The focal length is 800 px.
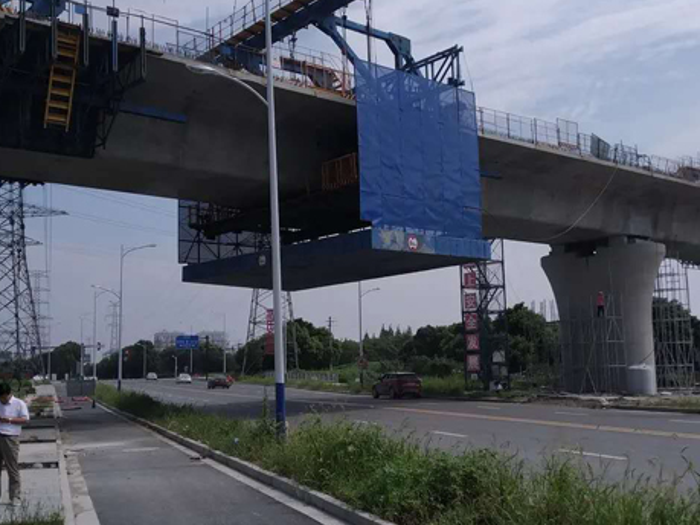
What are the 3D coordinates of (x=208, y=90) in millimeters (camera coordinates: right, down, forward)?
(-4266, -5175, 24255)

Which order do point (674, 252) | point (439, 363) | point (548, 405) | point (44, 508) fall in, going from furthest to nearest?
1. point (439, 363)
2. point (674, 252)
3. point (548, 405)
4. point (44, 508)

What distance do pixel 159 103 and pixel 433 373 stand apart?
131 feet

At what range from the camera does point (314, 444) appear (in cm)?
1255

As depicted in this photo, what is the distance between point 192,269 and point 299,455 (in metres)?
24.5

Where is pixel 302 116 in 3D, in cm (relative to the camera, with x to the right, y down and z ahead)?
(-164, -508, 2794)

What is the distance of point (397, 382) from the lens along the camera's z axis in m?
41.3

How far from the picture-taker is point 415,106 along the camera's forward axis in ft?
97.2

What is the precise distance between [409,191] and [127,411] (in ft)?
49.5

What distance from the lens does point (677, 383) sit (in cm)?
4125

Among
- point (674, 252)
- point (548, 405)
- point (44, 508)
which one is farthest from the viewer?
point (674, 252)

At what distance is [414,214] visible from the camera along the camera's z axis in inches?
1134

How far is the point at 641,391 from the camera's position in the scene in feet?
120

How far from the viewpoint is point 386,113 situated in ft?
93.6

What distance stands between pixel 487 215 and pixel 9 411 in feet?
81.9

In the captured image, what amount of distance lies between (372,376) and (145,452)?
141 ft

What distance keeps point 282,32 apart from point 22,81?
39.5 feet

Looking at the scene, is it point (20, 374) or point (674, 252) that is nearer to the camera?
point (674, 252)

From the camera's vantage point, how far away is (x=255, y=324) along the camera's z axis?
229 ft

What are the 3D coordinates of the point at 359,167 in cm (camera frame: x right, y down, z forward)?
(32, -326, 2733)

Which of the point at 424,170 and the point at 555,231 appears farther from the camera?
the point at 555,231

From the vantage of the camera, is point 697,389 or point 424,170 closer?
point 424,170

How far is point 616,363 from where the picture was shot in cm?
3764
